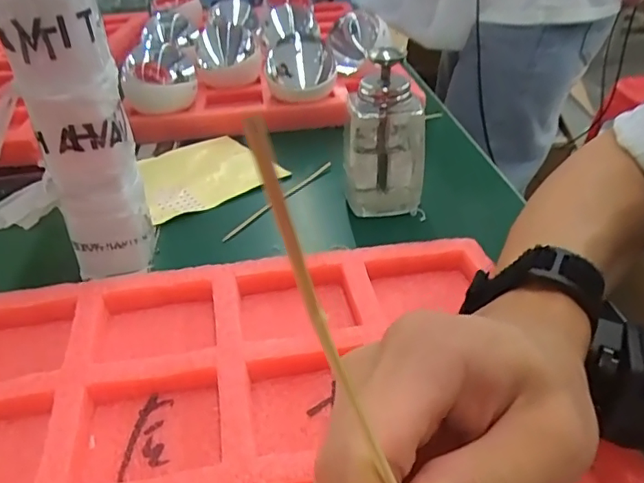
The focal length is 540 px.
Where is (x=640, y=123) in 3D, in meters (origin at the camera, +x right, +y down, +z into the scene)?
(0.200, -0.074, 0.351)

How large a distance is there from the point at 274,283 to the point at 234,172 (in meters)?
0.209

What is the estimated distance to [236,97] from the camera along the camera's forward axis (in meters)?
0.637

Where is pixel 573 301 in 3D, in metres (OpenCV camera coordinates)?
(0.100, 0.024, 0.217)

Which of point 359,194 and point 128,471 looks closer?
point 128,471

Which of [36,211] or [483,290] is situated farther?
[36,211]

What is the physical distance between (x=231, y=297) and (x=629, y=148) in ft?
0.862

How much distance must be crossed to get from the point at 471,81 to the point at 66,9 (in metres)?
0.788

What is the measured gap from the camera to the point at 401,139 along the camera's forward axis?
44.6cm

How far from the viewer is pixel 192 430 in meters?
0.255

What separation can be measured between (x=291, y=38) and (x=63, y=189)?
31.7cm

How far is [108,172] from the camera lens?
1.106ft

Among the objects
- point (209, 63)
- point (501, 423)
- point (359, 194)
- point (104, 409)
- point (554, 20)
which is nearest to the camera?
point (501, 423)

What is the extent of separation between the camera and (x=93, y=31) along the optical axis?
30.2 cm

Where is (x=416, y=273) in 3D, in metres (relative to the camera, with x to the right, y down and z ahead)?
(0.061, 0.021, 0.350)

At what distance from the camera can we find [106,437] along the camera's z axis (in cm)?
25.2

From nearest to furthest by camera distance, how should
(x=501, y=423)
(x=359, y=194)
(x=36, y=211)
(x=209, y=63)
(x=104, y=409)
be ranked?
1. (x=501, y=423)
2. (x=104, y=409)
3. (x=36, y=211)
4. (x=359, y=194)
5. (x=209, y=63)

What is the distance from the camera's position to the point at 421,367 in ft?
0.448

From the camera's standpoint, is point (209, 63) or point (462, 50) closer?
point (209, 63)

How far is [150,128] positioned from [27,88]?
26.2 centimetres

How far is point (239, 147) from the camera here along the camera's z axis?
557mm

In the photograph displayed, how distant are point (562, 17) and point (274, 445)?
871mm

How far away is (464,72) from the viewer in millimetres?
968
